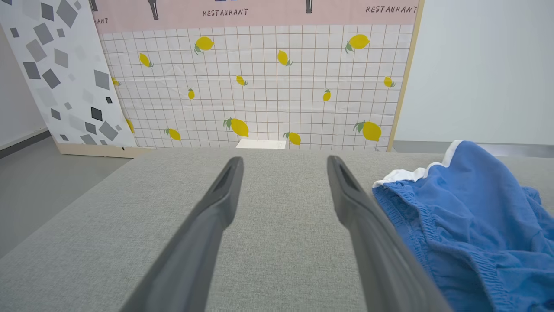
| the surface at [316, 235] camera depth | 25 centimeters |
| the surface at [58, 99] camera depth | 105 centimeters |
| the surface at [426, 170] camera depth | 34 centimeters |
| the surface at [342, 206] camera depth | 10 centimeters |
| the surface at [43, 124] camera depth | 146 centimeters |
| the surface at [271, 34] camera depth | 80 centimeters |
